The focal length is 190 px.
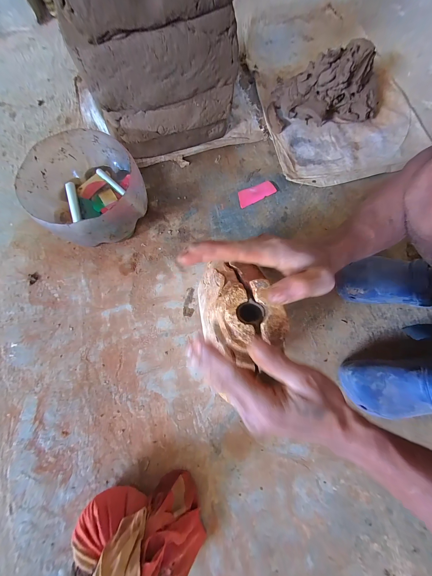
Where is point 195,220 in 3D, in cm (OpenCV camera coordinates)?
(-5.4, -18.1, 51.5)

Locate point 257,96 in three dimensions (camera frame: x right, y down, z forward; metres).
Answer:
(0.128, -0.597, 0.602)

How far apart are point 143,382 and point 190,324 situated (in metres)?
0.16

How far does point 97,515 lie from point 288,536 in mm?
341

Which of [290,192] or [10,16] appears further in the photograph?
[10,16]

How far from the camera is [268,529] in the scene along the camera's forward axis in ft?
1.19

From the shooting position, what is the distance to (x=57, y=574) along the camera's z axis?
34.1 centimetres

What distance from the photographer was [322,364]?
427 millimetres

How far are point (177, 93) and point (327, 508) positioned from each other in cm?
88.2

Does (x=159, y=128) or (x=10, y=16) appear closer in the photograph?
(x=159, y=128)

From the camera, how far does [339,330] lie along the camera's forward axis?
1.482 feet

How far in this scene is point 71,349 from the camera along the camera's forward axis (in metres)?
0.43

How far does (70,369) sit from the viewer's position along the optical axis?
1.387ft

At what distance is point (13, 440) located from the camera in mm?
389

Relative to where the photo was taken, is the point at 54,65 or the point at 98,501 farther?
the point at 54,65

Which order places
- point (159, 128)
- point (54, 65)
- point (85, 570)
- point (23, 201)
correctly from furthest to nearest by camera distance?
point (54, 65) > point (159, 128) > point (23, 201) > point (85, 570)

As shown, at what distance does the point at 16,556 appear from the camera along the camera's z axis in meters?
0.34

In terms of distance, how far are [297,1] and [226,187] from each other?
843 millimetres

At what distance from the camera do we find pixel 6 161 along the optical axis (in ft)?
1.84

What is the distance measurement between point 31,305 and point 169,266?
332 millimetres

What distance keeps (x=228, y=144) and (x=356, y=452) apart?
69.4 cm

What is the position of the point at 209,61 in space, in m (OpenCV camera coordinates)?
(-0.012, -0.442, 0.378)

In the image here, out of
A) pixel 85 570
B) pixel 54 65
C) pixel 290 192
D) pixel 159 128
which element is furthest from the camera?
pixel 54 65
